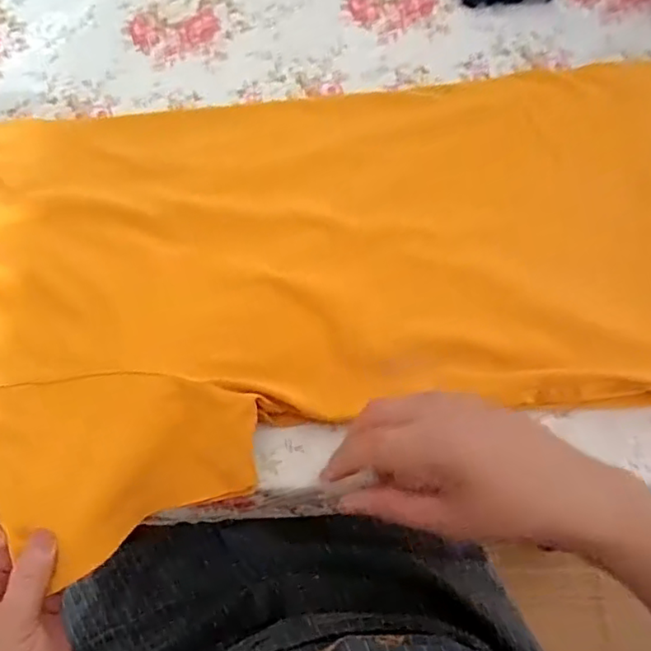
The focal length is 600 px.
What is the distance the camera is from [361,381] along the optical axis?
414 millimetres

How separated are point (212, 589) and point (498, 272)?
1.291 ft

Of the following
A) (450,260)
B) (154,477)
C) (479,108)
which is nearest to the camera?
(154,477)

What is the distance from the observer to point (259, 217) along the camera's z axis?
449 millimetres

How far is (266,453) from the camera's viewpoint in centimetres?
39.1

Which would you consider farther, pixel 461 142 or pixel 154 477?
pixel 461 142

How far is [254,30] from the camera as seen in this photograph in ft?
1.760

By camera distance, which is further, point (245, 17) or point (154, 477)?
point (245, 17)

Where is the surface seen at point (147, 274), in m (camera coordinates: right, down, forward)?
(-0.128, -0.033, 0.417)

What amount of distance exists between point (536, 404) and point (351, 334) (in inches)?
5.25

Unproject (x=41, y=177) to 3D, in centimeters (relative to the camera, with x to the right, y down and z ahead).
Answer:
(-20.8, -10.5, 43.0)

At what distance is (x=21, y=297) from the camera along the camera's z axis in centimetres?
39.5

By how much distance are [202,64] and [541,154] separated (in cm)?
27.1

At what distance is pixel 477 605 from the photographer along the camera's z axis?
1.667 ft

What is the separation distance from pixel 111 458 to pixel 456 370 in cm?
24.0

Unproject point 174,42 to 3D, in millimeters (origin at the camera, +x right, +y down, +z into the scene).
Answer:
(-129, -224, 523)

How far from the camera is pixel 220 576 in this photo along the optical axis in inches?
22.29

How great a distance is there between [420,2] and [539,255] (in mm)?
242

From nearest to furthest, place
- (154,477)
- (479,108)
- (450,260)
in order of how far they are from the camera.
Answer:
1. (154,477)
2. (450,260)
3. (479,108)

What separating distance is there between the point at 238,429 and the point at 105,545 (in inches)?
4.37

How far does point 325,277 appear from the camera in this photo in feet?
1.426

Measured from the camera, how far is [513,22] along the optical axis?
570 mm

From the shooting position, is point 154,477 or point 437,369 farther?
point 437,369
